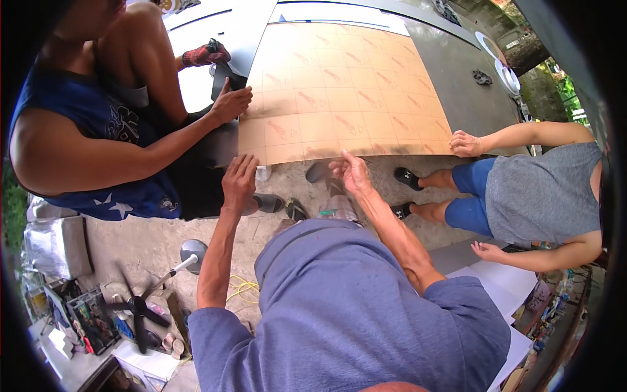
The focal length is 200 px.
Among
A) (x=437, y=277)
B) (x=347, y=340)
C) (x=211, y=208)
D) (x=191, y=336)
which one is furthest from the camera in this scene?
(x=211, y=208)

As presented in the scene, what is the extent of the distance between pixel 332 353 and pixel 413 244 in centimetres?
31.9

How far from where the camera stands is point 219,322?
0.885 ft

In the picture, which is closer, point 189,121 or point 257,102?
point 189,121

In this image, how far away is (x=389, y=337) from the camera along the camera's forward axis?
16.9 centimetres

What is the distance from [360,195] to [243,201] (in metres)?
0.293

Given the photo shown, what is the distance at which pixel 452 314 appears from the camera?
0.573 feet

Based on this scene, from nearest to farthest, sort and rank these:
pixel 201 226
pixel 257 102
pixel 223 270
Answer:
pixel 223 270, pixel 257 102, pixel 201 226

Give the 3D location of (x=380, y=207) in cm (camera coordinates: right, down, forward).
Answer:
(17.4, 1.2, 46.4)

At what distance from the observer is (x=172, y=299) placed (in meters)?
1.195

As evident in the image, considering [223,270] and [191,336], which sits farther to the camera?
[223,270]

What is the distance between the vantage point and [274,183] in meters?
1.340

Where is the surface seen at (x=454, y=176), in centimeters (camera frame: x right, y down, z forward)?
(74.1, -13.0, 81.9)

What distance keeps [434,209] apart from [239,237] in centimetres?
126.6

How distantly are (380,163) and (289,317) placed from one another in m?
1.334

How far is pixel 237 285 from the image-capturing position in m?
1.314

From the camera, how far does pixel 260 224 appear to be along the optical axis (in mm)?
1347

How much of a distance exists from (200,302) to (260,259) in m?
0.192

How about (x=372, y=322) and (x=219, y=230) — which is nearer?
(x=372, y=322)

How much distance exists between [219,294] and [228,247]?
118mm

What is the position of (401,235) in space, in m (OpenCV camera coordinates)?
(0.210, 0.076, 0.419)

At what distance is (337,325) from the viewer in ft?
0.662

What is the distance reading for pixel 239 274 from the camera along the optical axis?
1.315m
